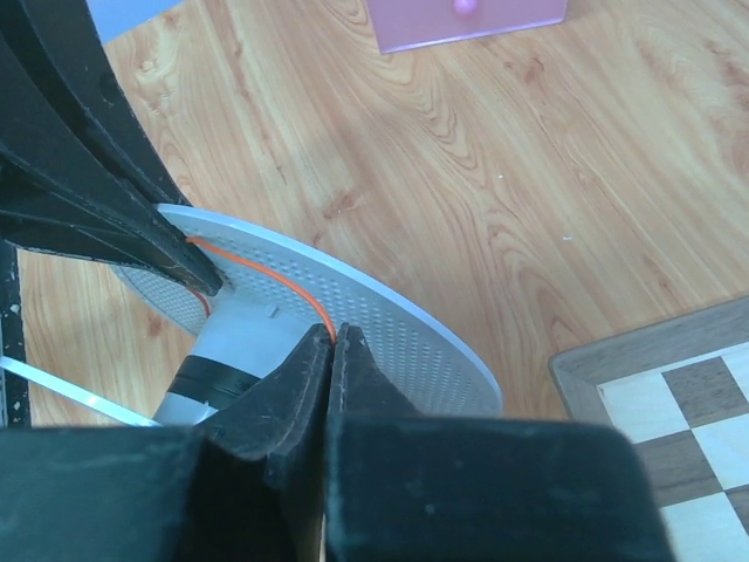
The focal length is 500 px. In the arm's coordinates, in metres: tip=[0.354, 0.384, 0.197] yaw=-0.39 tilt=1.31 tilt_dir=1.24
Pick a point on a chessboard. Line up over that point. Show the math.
Chessboard: pixel (717, 385)
Spot straight below the gripper: (406, 426)
Error right in the image ≈ 0.164 m
Error up in the image ≈ 0.009 m
Image right, in the arm's axes = (cos(yaw), sin(yaw)) = (cos(-0.39), sin(-0.39)) = (0.925, -0.380)
Image up, in the arm's axes = (-sin(yaw), cos(yaw)) = (0.380, 0.925)
Move = error right · image right + error up · image up = 0.164 · (0.925, -0.380) + 0.009 · (0.380, 0.925) = (0.155, -0.054) m
Target = tip + move = (0.354, 0.384) + (0.155, -0.054) = (0.509, 0.330) m
Distance to move = √(0.155² + (-0.054)²) = 0.164 m
Already lined up (within 0.02 m)? 0.164 ≥ 0.02, so no
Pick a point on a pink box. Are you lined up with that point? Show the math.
Pink box: pixel (414, 24)
Spot straight below the gripper: (406, 426)
Error right in the image ≈ 0.027 m
Error up in the image ≈ 0.306 m
Image right, in the arm's axes = (cos(yaw), sin(yaw)) = (cos(-0.39), sin(-0.39)) = (0.925, -0.380)
Image up, in the arm's axes = (-sin(yaw), cos(yaw)) = (0.380, 0.925)
Move = error right · image right + error up · image up = 0.027 · (0.925, -0.380) + 0.306 · (0.380, 0.925) = (0.141, 0.273) m
Target = tip + move = (0.354, 0.384) + (0.141, 0.273) = (0.495, 0.657) m
Distance to move = √(0.141² + 0.273²) = 0.307 m
Lined up (within 0.02 m)? 0.307 ≥ 0.02, so no
